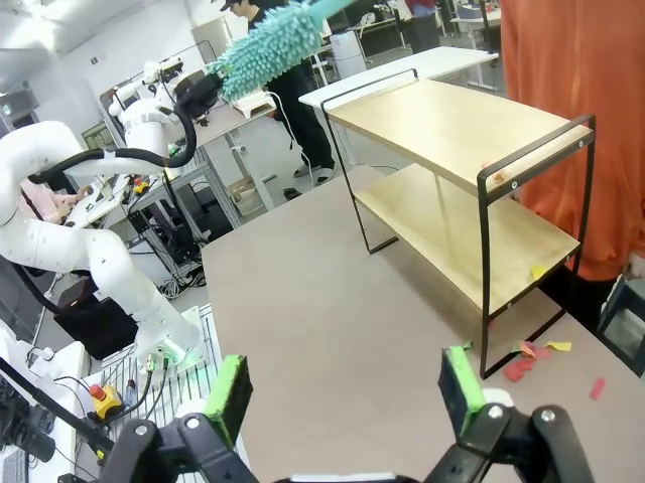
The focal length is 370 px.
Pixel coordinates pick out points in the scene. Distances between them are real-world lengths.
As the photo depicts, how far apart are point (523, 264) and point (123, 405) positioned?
102.4 centimetres

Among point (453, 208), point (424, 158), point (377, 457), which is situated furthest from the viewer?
point (453, 208)

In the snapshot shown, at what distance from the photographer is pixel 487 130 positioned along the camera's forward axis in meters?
0.39

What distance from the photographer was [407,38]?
15.399 feet

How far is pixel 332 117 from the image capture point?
59.4cm

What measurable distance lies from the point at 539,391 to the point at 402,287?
0.34m

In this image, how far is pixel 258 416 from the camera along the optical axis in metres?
0.59

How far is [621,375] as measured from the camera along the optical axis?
402 mm

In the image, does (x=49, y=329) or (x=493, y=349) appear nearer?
(x=493, y=349)

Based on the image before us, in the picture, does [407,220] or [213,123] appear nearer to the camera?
[407,220]

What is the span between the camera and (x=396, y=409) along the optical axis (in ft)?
1.72

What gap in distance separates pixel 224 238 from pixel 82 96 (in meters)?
4.30

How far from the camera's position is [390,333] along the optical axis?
639mm

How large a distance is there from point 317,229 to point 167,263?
1.79 metres

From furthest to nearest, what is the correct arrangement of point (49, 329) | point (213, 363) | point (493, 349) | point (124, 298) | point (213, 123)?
point (49, 329), point (213, 123), point (213, 363), point (124, 298), point (493, 349)

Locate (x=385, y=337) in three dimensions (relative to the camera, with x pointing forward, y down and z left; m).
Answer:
(0.635, 0.157, -0.117)

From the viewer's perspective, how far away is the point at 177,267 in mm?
2621

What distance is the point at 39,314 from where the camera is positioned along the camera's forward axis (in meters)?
2.68

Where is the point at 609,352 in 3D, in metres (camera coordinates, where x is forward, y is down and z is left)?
(0.440, 0.167, -0.470)

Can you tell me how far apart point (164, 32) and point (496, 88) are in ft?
13.51

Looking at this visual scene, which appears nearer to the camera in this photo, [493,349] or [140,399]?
[493,349]

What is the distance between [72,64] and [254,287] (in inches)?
183.59

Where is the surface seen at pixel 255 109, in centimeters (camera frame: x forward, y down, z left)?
(204.1, -84.9, 39.0)
